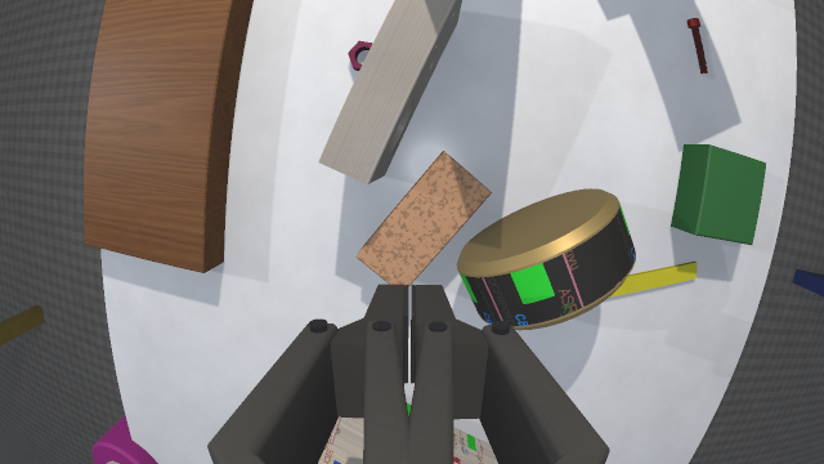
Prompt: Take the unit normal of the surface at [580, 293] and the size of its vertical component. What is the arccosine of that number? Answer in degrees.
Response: 0 deg

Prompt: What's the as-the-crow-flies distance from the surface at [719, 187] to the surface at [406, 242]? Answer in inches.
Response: 7.4 inches

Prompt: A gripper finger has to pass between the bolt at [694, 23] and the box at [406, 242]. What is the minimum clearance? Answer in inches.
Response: 6.5 inches

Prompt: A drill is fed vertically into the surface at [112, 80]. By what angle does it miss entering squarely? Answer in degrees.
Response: 0 deg

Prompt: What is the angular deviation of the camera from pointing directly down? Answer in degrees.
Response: 12 deg

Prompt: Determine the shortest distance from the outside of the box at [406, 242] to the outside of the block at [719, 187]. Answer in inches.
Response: 5.0 inches

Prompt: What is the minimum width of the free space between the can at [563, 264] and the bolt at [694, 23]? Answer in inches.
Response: 4.8 inches

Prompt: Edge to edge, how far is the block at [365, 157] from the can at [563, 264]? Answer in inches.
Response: 2.1 inches

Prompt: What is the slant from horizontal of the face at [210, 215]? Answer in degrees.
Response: 88 deg

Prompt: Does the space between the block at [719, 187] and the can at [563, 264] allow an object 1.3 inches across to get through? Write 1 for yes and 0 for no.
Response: 1

